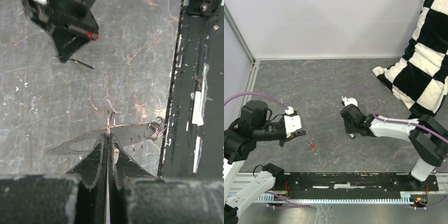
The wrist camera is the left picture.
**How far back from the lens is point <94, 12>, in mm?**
502 mm

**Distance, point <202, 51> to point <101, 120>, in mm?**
269 mm

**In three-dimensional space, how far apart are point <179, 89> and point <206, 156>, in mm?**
146 mm

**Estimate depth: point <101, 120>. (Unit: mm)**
436 mm

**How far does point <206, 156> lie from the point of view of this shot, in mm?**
392 mm

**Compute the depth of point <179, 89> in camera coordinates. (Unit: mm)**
432 mm

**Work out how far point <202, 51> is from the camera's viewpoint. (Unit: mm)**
445 mm

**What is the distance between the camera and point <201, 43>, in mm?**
449 mm

